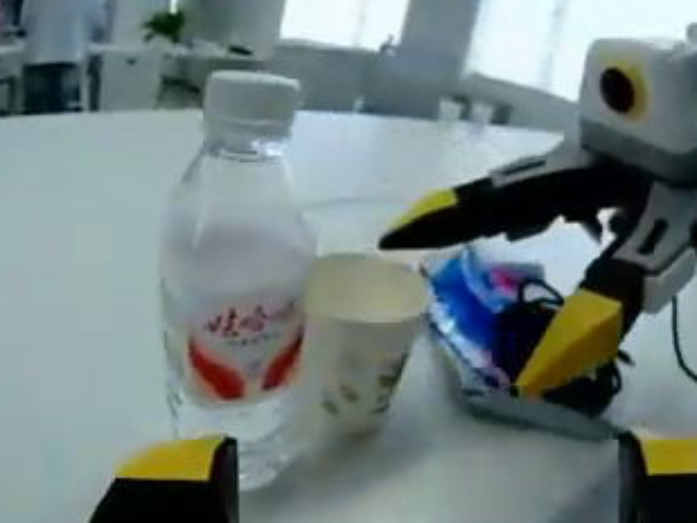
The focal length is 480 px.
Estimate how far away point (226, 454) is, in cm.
9.6
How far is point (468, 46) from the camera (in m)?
2.969
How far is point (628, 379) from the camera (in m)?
0.344
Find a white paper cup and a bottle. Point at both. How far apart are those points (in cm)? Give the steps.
White paper cup: at (368, 300), depth ~ 25.7 cm
Bottle: at (237, 246), depth ~ 14.5 cm
Difference across the image ~ 4.5 cm
Depth difference = 25.7 - 14.5 = 11.2 cm
Straight-line distance = sqrt(difference across the image**2 + depth difference**2) = sqrt(4.5**2 + 11.2**2) = 12.1 cm
